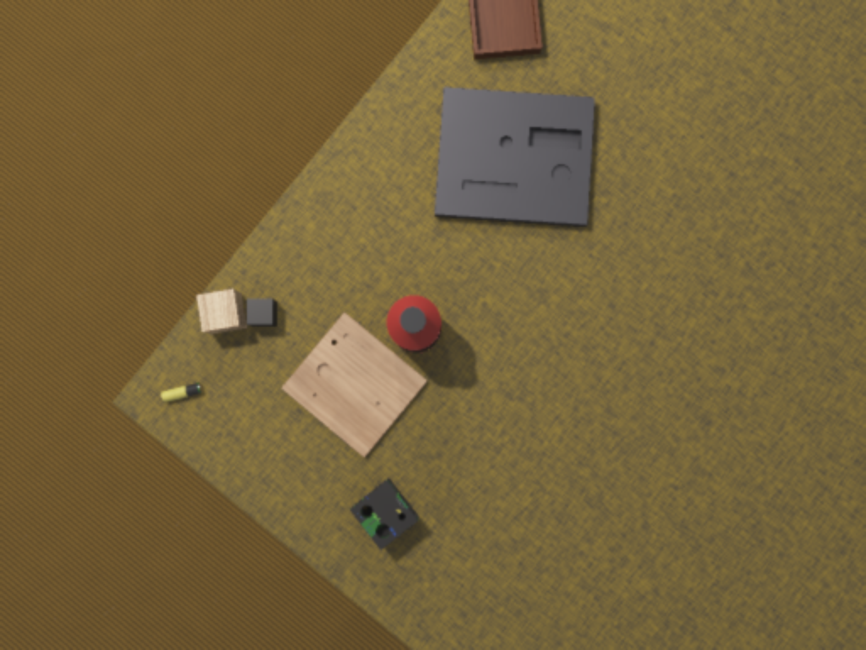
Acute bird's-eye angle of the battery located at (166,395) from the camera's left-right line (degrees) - 14 deg
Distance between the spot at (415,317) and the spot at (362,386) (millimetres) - 170 mm
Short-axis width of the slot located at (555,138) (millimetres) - 26 mm
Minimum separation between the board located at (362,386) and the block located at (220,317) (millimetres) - 87 mm
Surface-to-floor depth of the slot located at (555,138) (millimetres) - 13 mm
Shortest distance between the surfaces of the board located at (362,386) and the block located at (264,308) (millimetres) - 58 mm
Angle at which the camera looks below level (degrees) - 86 deg
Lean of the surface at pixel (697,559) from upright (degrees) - 90 deg
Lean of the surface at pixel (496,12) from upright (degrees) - 90 deg
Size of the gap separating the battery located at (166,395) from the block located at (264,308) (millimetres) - 99 mm
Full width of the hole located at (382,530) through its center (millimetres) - 18 mm
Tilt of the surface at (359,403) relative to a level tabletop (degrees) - 0 deg
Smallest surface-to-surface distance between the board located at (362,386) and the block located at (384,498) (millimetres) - 40 mm
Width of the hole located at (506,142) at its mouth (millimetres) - 17 mm
